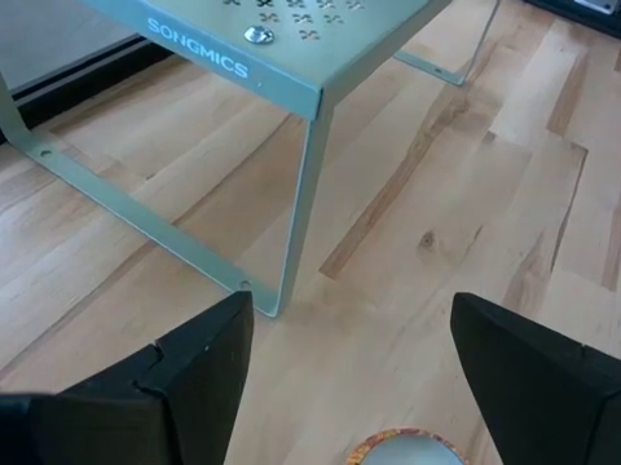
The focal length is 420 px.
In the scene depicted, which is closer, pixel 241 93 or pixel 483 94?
pixel 241 93

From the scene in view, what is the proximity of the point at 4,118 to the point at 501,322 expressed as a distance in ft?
1.043

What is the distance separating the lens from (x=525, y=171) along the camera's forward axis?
1.144ft

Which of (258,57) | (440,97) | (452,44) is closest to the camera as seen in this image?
(258,57)

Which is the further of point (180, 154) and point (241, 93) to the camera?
point (241, 93)

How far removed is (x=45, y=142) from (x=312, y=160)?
238mm

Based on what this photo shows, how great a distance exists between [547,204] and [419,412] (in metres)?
0.207

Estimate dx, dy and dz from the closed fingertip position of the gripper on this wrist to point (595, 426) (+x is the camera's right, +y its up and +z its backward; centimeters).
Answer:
(2.9, -0.8, 5.0)

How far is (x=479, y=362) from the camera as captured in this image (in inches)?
3.60

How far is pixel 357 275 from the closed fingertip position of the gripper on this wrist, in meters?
0.156

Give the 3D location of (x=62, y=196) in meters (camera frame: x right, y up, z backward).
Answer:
(-0.158, 0.023, -0.269)

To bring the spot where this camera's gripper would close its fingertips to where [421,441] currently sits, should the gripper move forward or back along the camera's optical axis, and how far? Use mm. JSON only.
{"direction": "forward", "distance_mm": 68}

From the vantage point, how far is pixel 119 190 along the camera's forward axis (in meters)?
0.277

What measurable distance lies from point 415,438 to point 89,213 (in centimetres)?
22.7

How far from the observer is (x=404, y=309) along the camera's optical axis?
254mm

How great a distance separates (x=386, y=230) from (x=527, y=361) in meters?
0.217

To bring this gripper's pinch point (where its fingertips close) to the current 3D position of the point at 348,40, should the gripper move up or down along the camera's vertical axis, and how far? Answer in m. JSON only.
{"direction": "up", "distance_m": 0.082}

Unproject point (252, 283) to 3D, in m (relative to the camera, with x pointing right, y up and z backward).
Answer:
(-0.034, -0.030, -0.249)

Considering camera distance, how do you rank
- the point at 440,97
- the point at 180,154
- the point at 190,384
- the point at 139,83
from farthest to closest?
the point at 440,97
the point at 139,83
the point at 180,154
the point at 190,384

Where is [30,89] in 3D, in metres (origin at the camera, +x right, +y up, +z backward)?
(-0.200, 0.102, -0.301)

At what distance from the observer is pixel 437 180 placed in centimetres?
32.7

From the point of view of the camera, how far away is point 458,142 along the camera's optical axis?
35.9 cm

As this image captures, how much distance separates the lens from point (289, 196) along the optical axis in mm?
296

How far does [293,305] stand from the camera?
24.6 cm

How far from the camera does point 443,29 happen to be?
19.10 inches

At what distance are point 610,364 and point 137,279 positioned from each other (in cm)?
23.0

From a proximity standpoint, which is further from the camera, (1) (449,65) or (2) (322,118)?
(1) (449,65)
